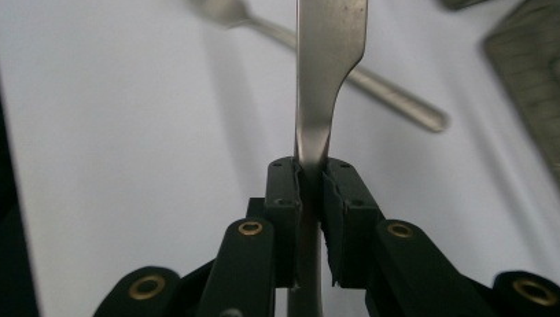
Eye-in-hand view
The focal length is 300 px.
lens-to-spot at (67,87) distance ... 17.0 centimeters
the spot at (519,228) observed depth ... 15.8 centimeters
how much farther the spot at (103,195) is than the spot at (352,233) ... 8.2 centimeters
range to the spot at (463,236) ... 15.6 centimeters
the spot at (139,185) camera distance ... 15.7 centimeters
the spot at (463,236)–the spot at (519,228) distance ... 3.1 centimeters
